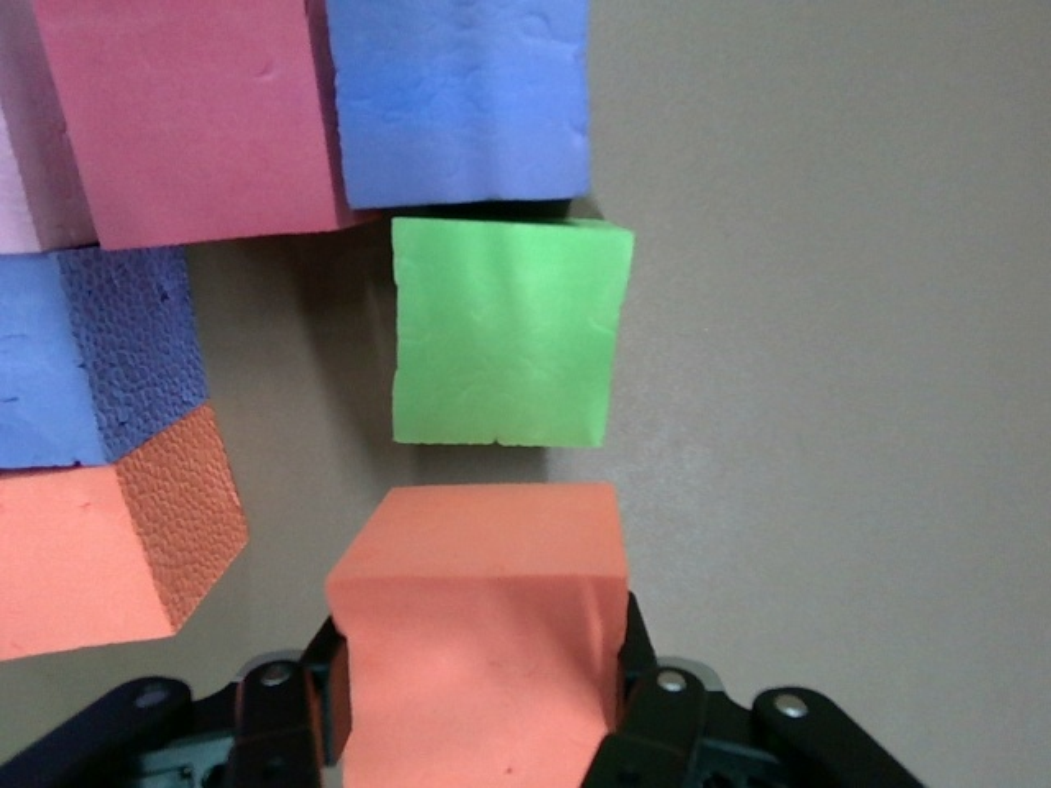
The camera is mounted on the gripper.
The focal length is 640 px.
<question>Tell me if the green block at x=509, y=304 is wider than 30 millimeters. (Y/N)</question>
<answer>Y</answer>
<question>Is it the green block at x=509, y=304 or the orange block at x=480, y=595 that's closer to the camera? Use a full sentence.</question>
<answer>Between the green block at x=509, y=304 and the orange block at x=480, y=595, the lens is nearest to the orange block.</answer>
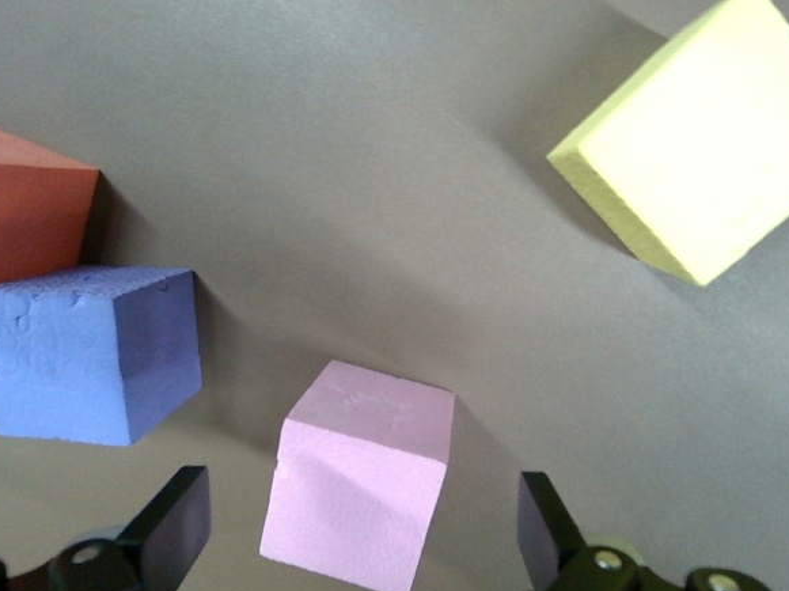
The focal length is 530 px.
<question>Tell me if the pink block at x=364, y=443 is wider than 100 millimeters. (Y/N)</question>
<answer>N</answer>
